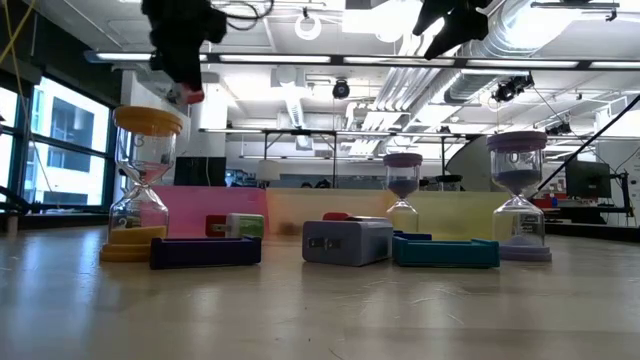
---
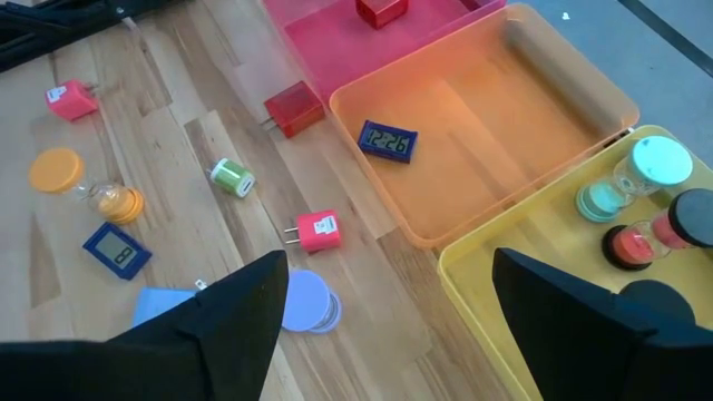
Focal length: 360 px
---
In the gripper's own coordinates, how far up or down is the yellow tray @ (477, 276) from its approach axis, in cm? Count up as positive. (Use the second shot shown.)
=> -14.2
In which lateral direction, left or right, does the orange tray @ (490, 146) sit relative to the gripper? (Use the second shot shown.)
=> right
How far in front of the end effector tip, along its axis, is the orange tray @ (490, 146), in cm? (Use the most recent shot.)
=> 31.1
